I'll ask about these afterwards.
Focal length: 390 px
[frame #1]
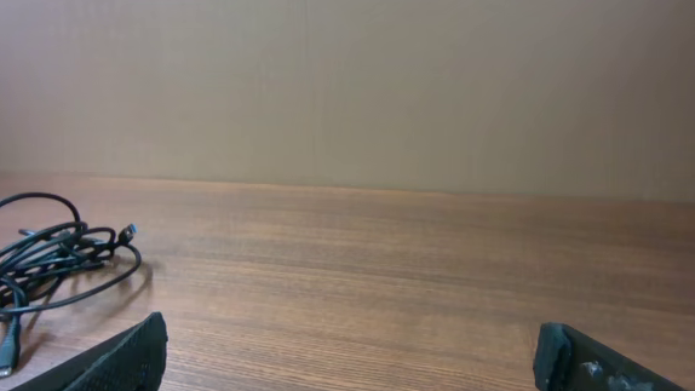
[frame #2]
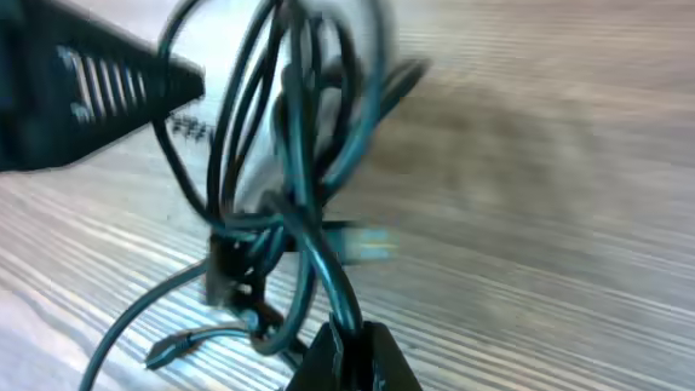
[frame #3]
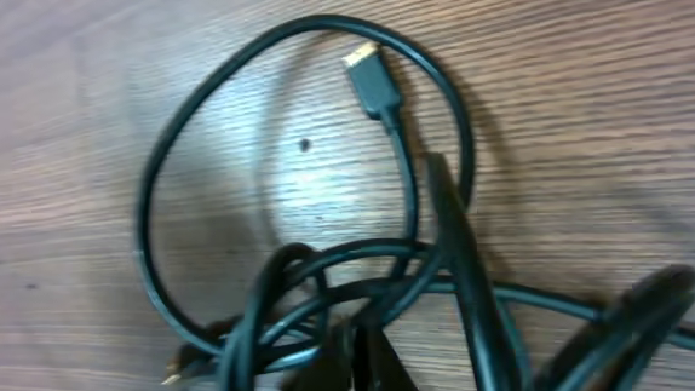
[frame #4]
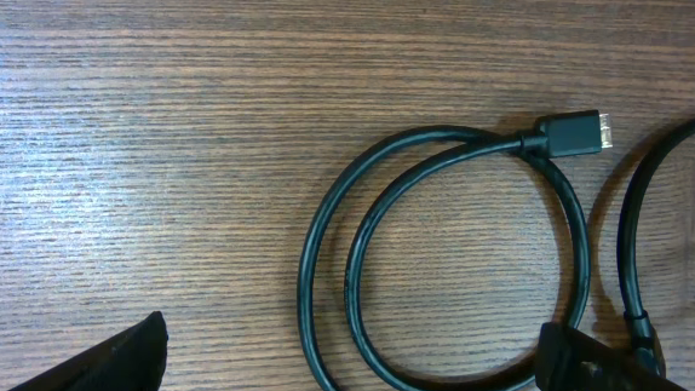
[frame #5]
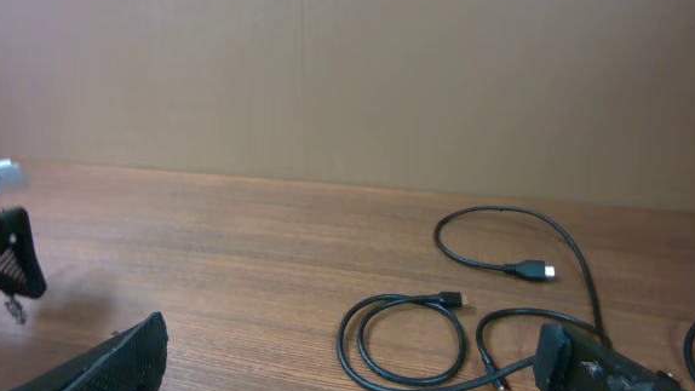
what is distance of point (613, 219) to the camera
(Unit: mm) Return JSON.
{"answer_mm": 536}
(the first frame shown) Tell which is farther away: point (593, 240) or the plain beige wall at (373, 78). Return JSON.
{"answer": "plain beige wall at (373, 78)"}
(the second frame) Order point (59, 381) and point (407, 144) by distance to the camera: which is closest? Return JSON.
{"answer": "point (407, 144)"}
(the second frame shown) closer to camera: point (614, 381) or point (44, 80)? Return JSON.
{"answer": "point (44, 80)"}
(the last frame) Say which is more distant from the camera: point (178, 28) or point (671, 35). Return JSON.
{"answer": "point (178, 28)"}
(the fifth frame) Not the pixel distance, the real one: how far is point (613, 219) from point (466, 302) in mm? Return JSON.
{"answer_mm": 305}
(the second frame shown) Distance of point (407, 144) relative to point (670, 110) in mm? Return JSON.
{"answer_mm": 128}
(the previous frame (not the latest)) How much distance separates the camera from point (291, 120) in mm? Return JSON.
{"answer_mm": 141}
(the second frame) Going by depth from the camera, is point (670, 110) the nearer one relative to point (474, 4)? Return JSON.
{"answer": true}
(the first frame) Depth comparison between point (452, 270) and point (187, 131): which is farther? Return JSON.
{"answer": "point (187, 131)"}
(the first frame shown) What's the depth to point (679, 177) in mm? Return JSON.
{"answer_mm": 538}
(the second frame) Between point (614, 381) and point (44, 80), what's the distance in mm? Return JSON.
{"answer_mm": 275}
